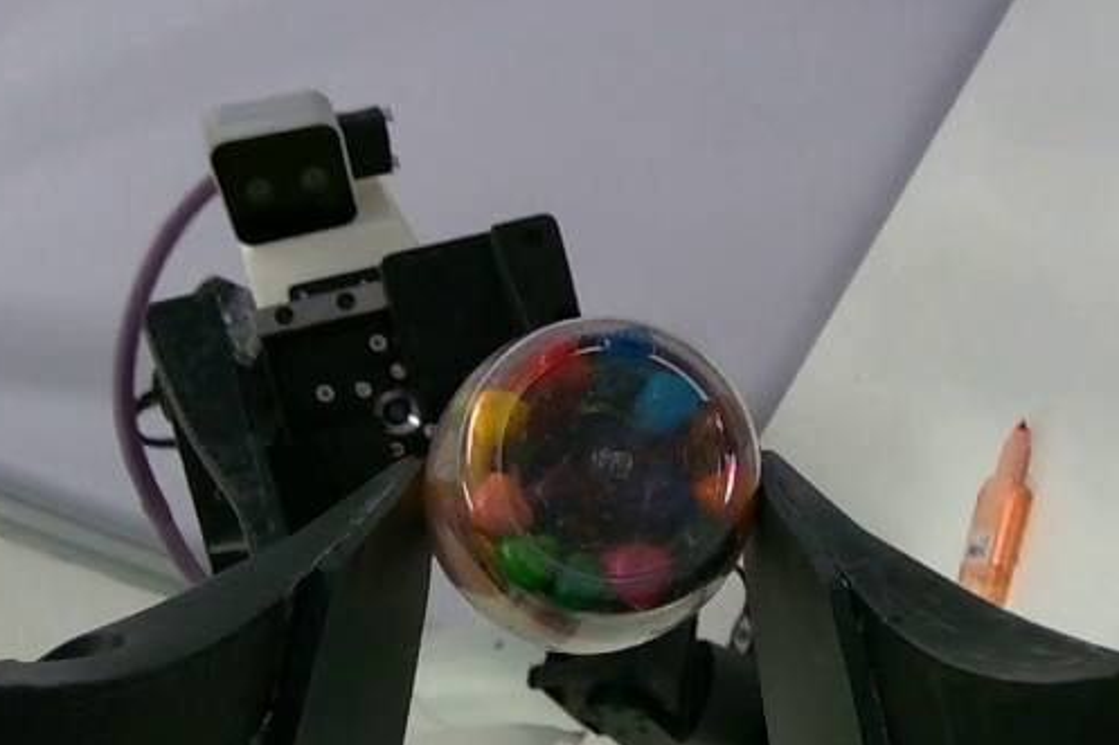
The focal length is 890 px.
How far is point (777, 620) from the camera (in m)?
0.12
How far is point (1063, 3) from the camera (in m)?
0.58
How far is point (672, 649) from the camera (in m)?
0.46
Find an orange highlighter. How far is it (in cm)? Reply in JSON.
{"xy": [1005, 500], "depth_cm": 41.0}
